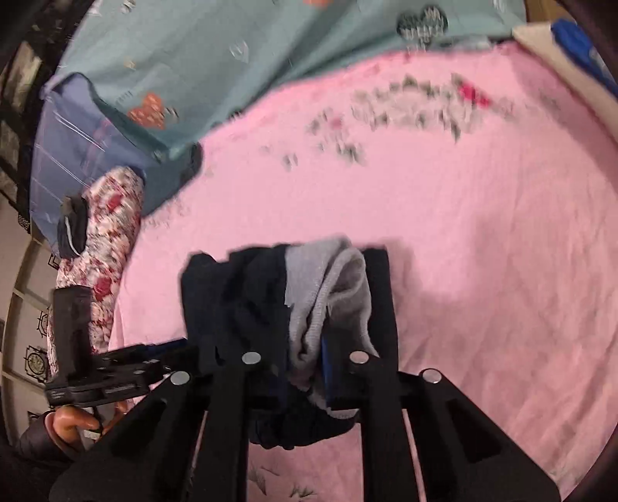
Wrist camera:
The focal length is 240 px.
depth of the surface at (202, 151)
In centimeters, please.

55.8 centimeters

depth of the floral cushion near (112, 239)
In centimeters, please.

52.9 centimeters

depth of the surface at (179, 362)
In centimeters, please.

17.6 centimeters

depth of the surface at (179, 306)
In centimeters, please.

33.0 centimeters

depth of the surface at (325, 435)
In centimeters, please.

12.4 centimeters

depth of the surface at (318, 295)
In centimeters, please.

11.4 centimeters

